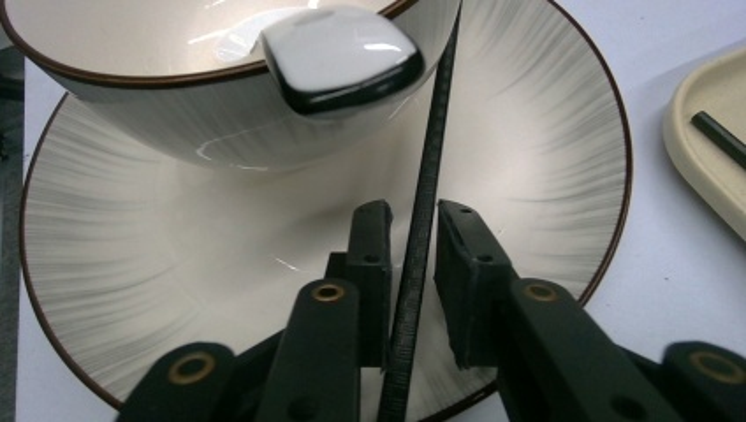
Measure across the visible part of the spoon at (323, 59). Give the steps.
Physical size ≈ 1.8 cm
Opposite edges: (272, 72), (409, 38)
Apparent size = sqrt((409 - 272)^2 + (72 - 38)^2) = 141 px
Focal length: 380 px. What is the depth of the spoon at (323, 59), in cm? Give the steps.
Depth = focal length * physical size / apparent size = 380 * 1.8 / 141 = 4.9 cm
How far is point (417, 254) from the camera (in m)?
0.081
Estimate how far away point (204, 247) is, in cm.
12.9
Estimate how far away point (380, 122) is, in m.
0.106
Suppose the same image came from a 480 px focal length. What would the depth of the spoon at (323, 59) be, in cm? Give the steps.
Depth = focal length * physical size / apparent size = 480 * 1.8 / 141 = 6.1 cm
